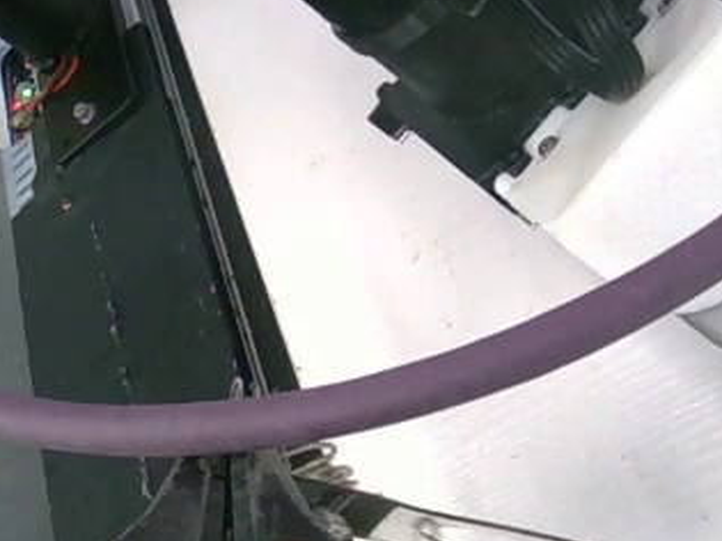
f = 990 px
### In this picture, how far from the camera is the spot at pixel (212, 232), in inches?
About 19.3 in.

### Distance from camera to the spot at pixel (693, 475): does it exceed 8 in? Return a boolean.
True

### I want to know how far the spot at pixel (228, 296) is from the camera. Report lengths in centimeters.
About 46.8 cm.

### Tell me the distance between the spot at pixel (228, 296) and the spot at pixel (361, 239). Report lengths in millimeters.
About 76 mm.

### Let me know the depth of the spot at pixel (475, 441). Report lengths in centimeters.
About 36.9 cm.

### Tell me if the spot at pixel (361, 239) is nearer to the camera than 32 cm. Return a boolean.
False

